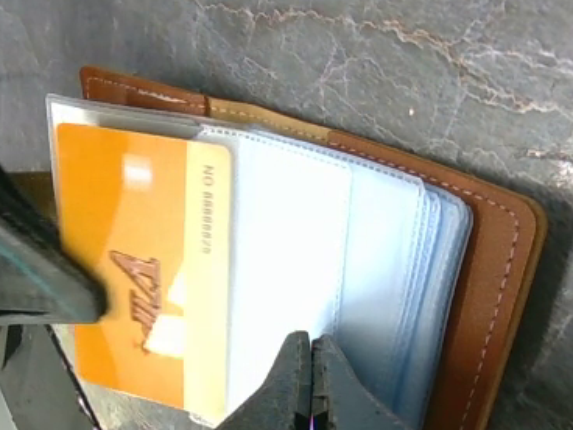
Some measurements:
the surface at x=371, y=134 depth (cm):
13.8
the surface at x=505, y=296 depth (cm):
11.1
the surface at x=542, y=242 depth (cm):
10.7
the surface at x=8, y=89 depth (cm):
32.0
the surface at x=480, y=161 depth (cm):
11.7
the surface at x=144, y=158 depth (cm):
16.7
